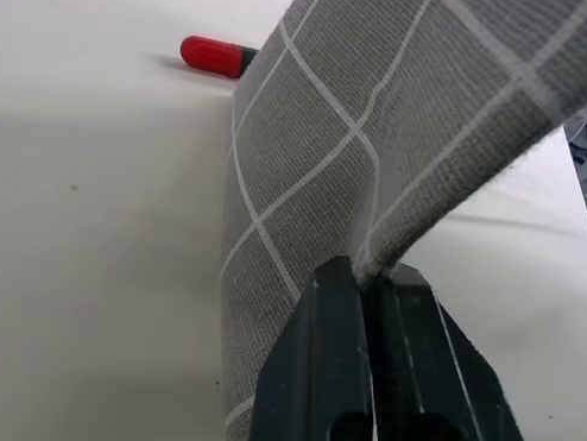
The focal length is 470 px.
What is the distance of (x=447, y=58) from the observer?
7.9cm

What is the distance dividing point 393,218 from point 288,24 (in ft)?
0.338

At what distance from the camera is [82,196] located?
0.512ft

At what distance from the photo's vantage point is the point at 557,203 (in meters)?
0.310

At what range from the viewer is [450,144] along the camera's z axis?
69 millimetres

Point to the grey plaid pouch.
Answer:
(338, 158)

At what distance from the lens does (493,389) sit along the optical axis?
60 mm

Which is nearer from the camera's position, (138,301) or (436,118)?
(436,118)

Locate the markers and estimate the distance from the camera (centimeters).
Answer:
[213,54], 26.8 centimeters

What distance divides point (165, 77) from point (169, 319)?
16.0 cm

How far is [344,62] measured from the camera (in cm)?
12.0

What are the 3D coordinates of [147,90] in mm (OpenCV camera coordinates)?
(-68, -61, 228)

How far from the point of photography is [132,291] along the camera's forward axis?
13.0 centimetres

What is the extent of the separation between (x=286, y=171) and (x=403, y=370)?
0.076m

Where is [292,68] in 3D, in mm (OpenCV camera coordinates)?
(0, -45, 142)

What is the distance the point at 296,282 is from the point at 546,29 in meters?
0.069

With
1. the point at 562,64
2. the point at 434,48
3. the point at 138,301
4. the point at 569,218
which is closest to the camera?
the point at 562,64

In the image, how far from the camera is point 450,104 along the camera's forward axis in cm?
7.3

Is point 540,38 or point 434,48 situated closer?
point 540,38
